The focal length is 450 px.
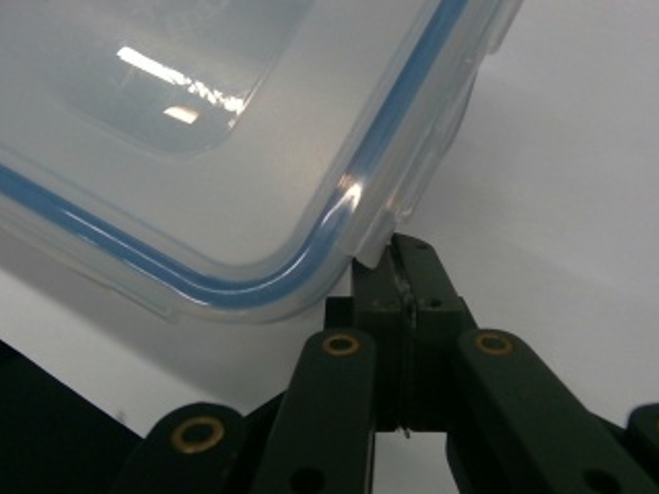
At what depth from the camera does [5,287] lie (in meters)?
0.158

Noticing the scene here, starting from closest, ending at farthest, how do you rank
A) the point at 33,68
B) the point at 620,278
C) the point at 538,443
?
the point at 538,443
the point at 620,278
the point at 33,68

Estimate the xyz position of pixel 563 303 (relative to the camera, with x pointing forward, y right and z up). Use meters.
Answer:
(0.136, 0.073, -0.018)

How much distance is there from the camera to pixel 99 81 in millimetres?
175

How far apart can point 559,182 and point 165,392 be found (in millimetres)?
145

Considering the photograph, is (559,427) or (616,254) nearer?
(559,427)

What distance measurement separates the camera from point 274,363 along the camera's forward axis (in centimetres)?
14.0

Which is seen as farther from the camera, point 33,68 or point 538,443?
point 33,68

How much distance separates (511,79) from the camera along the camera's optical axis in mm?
158

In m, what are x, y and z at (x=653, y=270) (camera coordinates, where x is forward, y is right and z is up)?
(0.136, 0.103, -0.007)

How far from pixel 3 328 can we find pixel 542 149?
192 mm

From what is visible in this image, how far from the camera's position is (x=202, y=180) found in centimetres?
15.9

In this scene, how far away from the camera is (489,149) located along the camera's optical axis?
0.497 feet

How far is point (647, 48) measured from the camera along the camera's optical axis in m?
0.155

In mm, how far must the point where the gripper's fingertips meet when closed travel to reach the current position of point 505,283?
50

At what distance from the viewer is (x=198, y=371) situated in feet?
0.470

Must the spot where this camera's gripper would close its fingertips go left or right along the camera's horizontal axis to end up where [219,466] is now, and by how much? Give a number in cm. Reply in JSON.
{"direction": "left", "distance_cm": 2.7}

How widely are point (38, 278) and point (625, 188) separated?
20.1 centimetres

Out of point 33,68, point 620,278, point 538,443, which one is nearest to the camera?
point 538,443

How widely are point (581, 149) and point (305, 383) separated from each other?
134mm

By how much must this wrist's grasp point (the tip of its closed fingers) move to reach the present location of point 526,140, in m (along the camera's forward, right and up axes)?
(0.039, 0.054, 0.043)

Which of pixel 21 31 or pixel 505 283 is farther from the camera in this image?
pixel 21 31

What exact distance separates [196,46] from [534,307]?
154 mm

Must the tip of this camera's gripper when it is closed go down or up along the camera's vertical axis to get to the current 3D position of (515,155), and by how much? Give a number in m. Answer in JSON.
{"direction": "up", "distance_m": 0.038}

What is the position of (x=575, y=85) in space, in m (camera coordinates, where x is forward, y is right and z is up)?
(0.155, 0.088, 0.058)

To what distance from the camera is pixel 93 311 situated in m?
0.152

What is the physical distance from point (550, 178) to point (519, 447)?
119 millimetres
